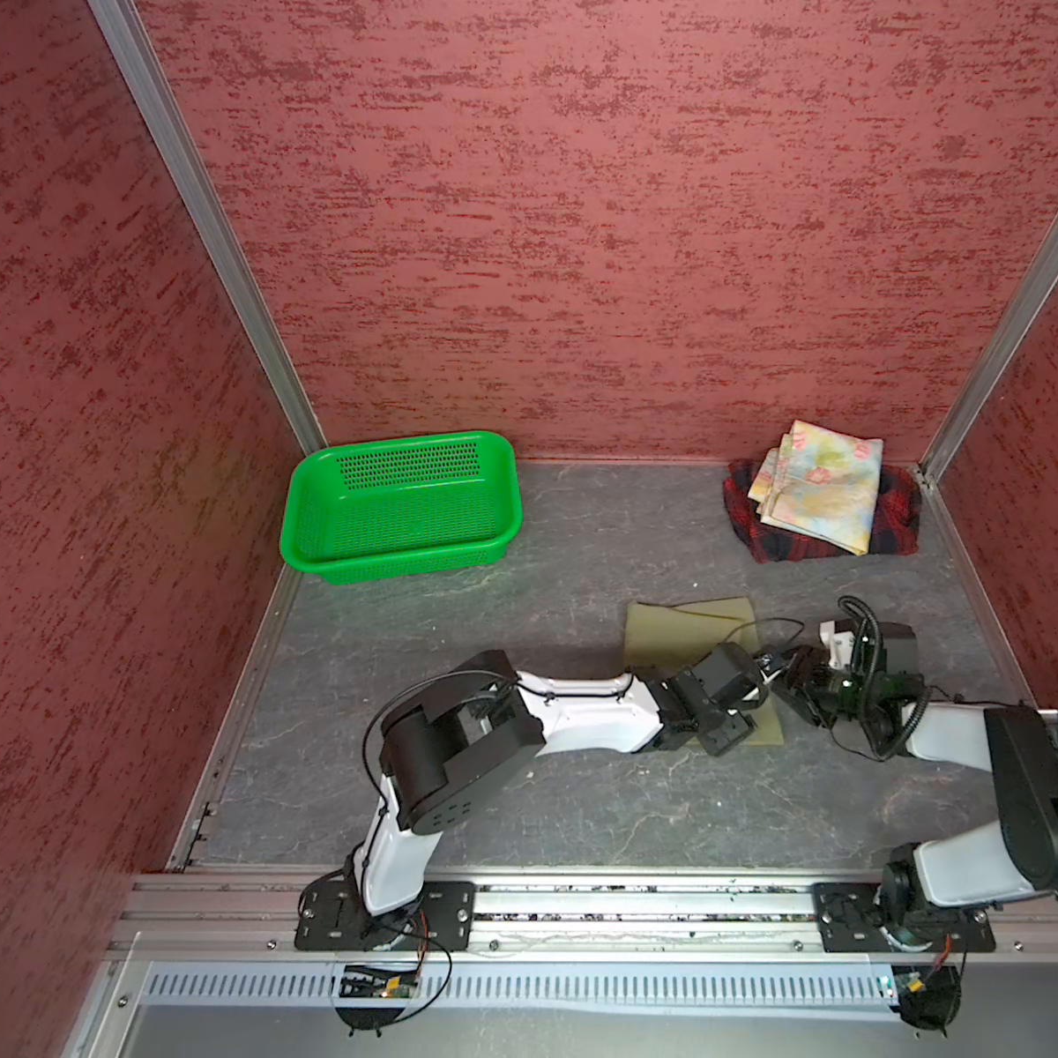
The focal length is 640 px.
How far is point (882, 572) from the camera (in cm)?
108.8
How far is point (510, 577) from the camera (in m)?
1.079
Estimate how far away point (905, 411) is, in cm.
118.5
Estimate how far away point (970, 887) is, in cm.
58.2
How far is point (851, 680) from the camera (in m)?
0.821
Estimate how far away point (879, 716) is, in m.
0.716
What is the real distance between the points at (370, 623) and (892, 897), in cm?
79.4
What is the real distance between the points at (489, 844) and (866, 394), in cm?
95.5
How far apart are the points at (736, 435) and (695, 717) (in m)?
0.667
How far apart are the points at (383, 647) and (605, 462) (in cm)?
54.4
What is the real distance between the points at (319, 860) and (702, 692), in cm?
52.6
